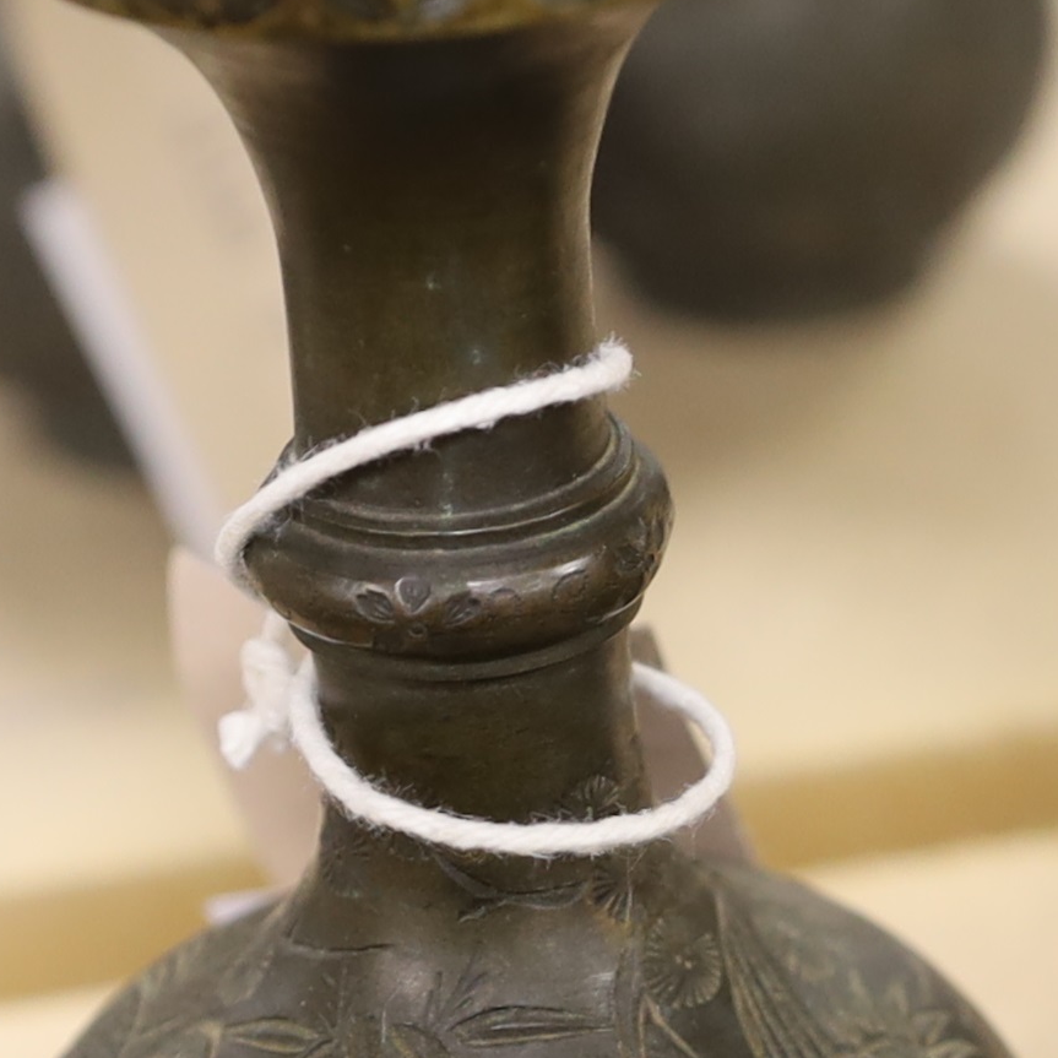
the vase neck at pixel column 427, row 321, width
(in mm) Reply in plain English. The vase neck at pixel column 427, row 321 is roughly 23 millimetres across.
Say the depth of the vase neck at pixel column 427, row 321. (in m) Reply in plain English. Measured from the camera, the vase neck at pixel column 427, row 321 is 0.354 metres away.
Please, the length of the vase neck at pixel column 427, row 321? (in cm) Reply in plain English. Based on the photo, the length of the vase neck at pixel column 427, row 321 is estimated at 6.0 centimetres.
